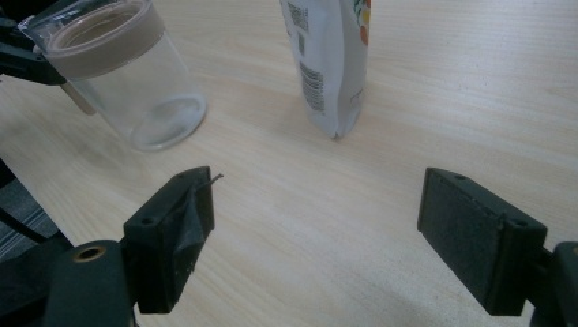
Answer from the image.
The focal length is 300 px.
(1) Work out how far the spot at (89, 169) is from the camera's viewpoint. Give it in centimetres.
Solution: Close to 26 cm.
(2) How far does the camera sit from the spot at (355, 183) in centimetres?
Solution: About 19 cm.
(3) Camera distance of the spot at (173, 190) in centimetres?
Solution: Around 8 cm.
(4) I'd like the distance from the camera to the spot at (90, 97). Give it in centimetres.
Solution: I'd estimate 21 cm.
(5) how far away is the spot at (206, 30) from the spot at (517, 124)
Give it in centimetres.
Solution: 36 cm
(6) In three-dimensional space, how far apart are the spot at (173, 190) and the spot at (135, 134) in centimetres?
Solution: Roughly 18 cm.
